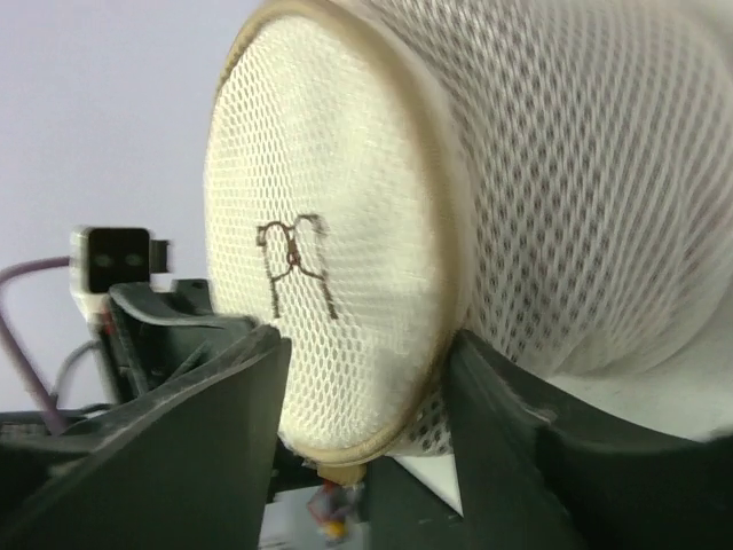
In this picture, how far from the camera is the spot at <244, 484>? Answer in centimeters. Write numbers in words. twelve centimetres
Compute the depth difference, the spot at <656, 96> minus the spot at <210, 423>. Answer in centimeters. Write numbers in words. three centimetres
does the spot at <576, 29> exceed 30 centimetres in distance from the camera no
For the log: distance between the spot at <210, 423> and the spot at <291, 218>? Answer in centimeters. Write numbers in words. nine centimetres
Out of the spot at <275, 401> and the spot at <608, 409>, which one is the farther away? the spot at <608, 409>
